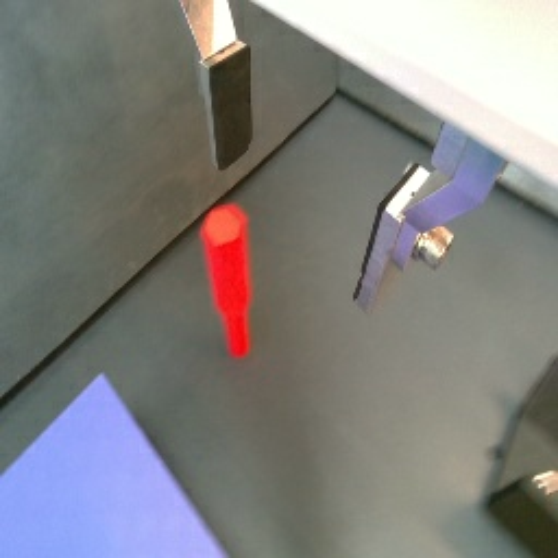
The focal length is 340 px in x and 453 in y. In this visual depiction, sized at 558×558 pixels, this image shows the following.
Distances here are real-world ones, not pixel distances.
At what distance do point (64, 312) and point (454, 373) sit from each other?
29.3cm

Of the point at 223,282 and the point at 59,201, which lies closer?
the point at 223,282

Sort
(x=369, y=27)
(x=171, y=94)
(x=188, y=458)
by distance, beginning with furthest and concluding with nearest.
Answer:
(x=171, y=94), (x=188, y=458), (x=369, y=27)

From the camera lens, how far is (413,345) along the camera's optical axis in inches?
10.35

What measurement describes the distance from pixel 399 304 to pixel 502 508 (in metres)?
0.124

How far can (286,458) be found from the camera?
8.80 inches

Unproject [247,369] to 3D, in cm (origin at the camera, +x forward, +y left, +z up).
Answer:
(25.4, 1.9, -4.9)

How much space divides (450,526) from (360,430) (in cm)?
6.5

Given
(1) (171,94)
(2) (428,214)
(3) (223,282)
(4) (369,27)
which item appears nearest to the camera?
(4) (369,27)

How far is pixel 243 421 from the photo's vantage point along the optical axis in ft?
0.772

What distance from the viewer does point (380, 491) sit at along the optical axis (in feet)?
0.703

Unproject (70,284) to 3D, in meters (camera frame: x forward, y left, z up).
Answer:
(0.258, 0.153, -0.002)

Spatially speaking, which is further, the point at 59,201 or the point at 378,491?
the point at 59,201

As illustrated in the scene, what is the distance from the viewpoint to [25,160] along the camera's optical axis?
0.242 metres

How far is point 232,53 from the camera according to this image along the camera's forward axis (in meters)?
0.124

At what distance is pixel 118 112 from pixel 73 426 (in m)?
0.190

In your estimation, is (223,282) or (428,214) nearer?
(428,214)

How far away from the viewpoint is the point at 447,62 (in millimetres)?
63

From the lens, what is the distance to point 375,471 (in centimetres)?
21.9

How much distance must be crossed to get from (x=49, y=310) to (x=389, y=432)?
0.828 feet

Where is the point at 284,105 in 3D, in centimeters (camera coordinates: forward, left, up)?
(37.2, -1.3, 14.4)

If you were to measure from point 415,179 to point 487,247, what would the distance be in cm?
25.3

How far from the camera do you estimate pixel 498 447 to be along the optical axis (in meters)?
0.226
